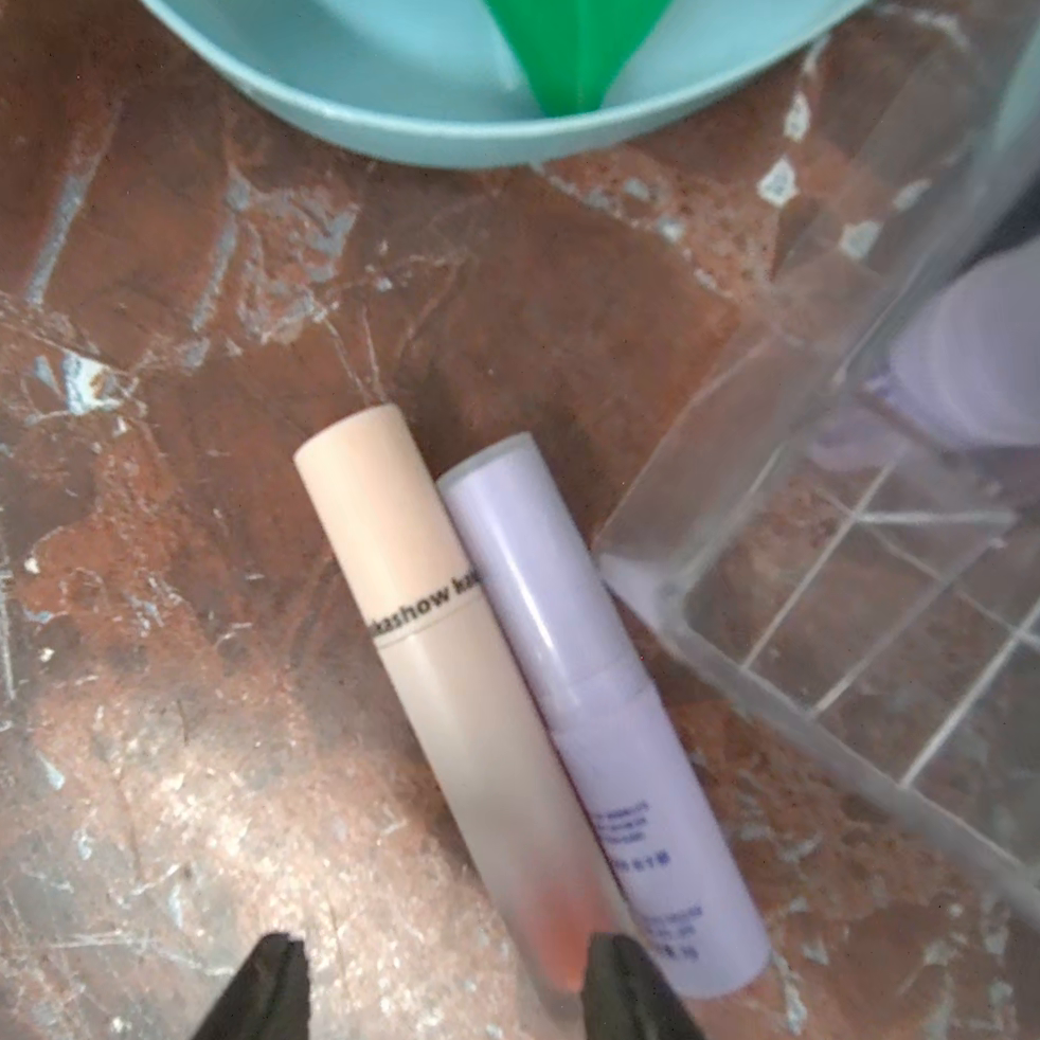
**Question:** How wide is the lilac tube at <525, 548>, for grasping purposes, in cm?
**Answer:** 1.7 centimetres

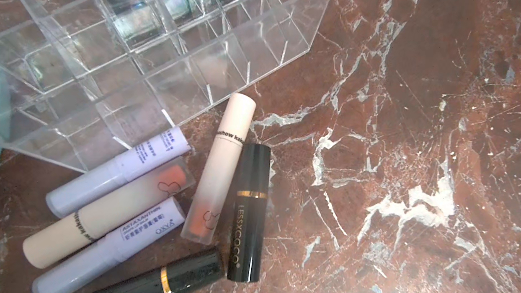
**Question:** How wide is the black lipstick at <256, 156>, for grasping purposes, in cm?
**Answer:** 1.9 centimetres

